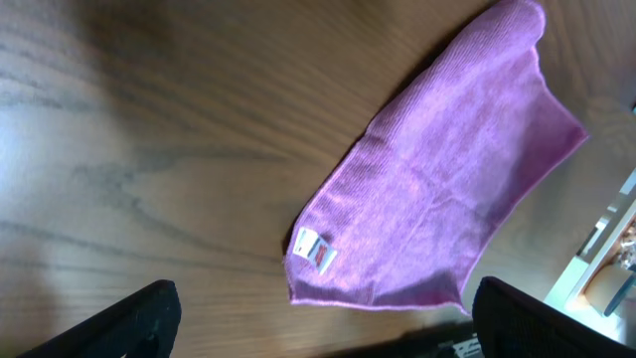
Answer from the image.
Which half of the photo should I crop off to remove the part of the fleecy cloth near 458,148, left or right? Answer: right
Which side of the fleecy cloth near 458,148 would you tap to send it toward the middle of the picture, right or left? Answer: right
